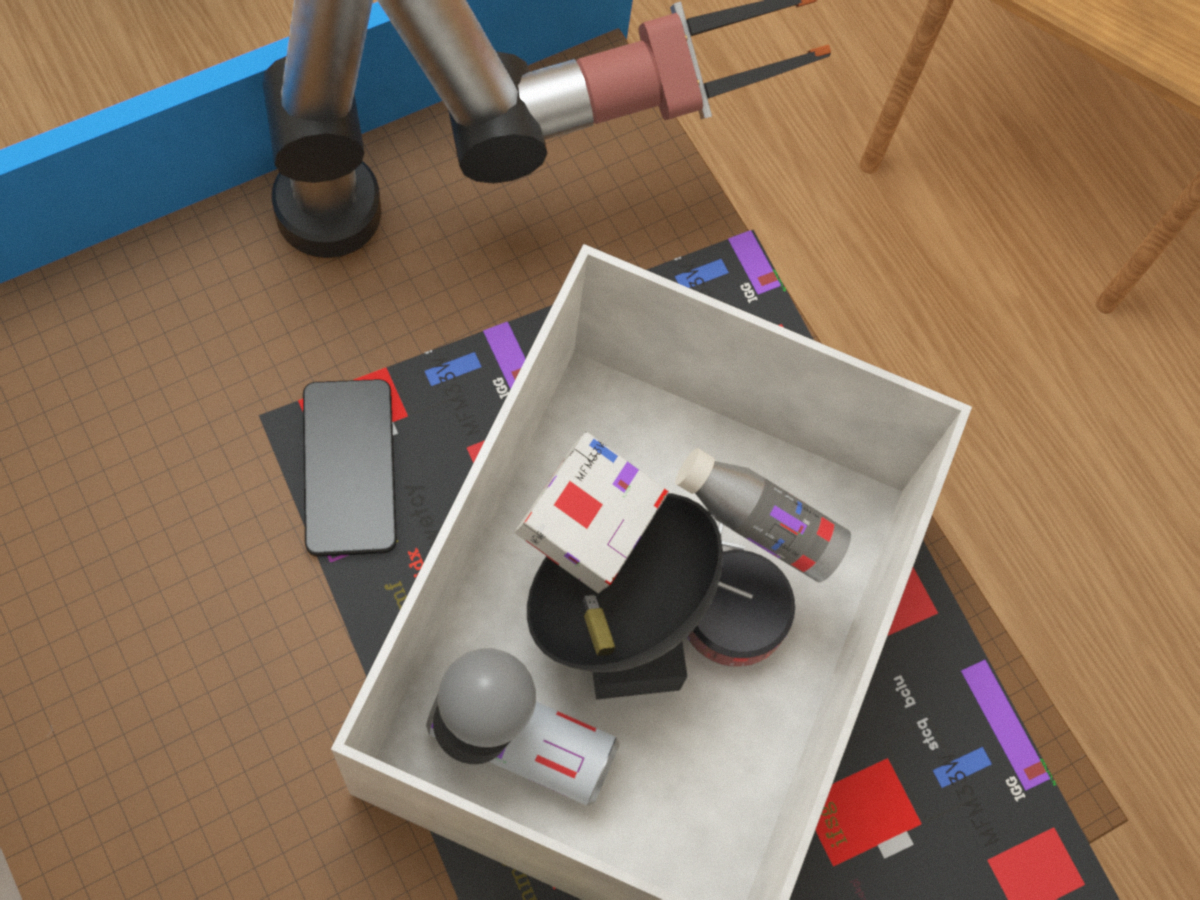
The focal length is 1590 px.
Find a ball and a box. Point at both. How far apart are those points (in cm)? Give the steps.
Ball: pixel (487, 697), depth: about 105.1 cm
Box: pixel (592, 512), depth: about 112.1 cm
Offset in the image plane: about 13.8 cm
Depth offset = 112.1 - 105.1 = 7.0 cm
Distance = sqrt(offset in the image plane^2 + depth offset^2) = sqrt(13.8^2 + 7.0^2) = 15.5 cm
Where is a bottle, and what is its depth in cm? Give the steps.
Location: (766, 515)
Edges: (683, 464), (841, 561)
Span in pixels = sqrt((841 - 683)^2 + (561 - 464)^2) = 185 px
Physical span: about 13.1 cm
Depth = focal length * physical span / span in pixels = 1590 * 13.1 / 185 = 112.6 cm
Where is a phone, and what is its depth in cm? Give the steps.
Location: (348, 468)
Edges: (345, 380), (351, 554)
Span in pixels = sqrt((351 - 345)^2 + (554 - 380)^2) = 174 px
Physical span: about 14.4 cm
Depth = focal length * physical span / span in pixels = 1590 * 14.4 / 174 = 131.6 cm
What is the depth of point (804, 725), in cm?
120.4
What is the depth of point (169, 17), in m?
2.257
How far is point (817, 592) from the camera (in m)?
1.243
